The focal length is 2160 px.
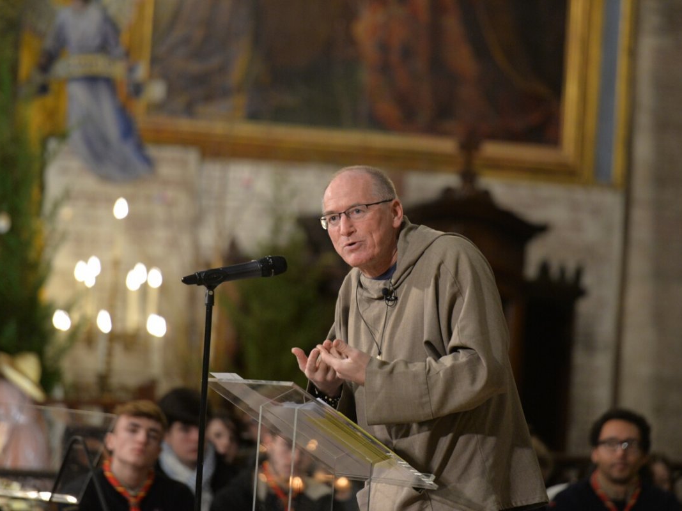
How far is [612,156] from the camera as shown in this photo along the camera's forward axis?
22.0m

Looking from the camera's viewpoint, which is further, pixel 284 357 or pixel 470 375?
pixel 284 357

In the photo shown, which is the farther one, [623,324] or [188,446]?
[623,324]

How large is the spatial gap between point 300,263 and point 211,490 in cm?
816

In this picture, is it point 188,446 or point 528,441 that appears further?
point 188,446

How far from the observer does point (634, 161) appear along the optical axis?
22.0m

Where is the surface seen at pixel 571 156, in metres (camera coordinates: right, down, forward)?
(2.33, -1.01, 21.81)

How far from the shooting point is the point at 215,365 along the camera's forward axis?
20.0m

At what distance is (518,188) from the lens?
855 inches

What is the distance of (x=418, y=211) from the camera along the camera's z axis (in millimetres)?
19074

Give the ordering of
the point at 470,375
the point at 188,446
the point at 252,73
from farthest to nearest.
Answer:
the point at 252,73, the point at 188,446, the point at 470,375

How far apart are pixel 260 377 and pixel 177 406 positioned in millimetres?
7576

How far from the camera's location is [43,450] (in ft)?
30.8

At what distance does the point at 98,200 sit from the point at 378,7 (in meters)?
3.56

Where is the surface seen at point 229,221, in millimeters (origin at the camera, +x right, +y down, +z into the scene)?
(-1085, -334, 21055)

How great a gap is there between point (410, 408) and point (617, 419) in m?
5.73

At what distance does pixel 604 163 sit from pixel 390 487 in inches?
644

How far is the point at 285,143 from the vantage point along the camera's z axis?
21286 millimetres

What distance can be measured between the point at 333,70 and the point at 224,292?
2.93m

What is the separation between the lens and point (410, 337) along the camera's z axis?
19.4 feet

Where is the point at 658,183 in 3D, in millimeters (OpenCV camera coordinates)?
(3245, -736, 22055)

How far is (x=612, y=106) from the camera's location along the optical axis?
72.3ft

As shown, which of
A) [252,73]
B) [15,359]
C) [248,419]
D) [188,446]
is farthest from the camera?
[252,73]
